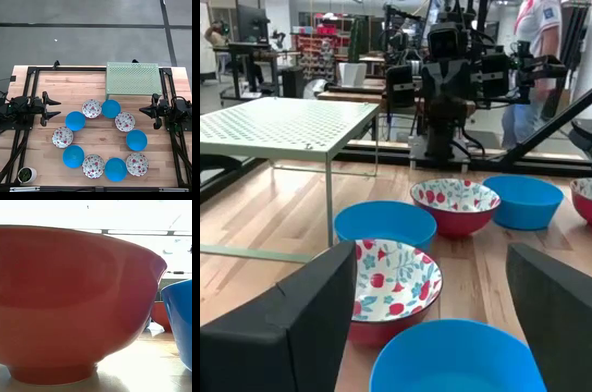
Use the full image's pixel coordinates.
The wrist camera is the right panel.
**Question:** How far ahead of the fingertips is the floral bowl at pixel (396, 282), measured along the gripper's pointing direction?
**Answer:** 202 millimetres

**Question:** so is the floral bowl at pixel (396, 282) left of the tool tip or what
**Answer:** Yes

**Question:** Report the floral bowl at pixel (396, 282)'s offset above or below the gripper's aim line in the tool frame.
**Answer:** 140 millimetres down

